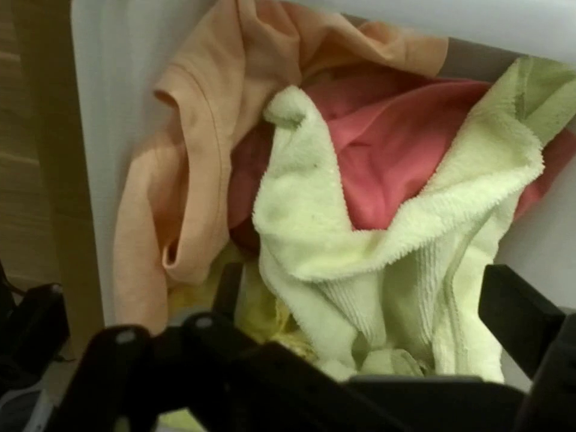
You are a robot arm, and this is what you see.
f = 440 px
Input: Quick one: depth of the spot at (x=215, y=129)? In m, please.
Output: Approx. 0.208 m.
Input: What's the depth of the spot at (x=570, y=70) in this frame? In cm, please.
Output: Approx. 22.1 cm.
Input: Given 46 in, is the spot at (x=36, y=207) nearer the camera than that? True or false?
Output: True.
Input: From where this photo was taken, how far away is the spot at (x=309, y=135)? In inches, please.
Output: Approx. 8.1 in.
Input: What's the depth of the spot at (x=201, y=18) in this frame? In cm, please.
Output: Approx. 20.8 cm.
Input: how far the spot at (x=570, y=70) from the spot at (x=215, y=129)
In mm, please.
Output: Approx. 178 mm.
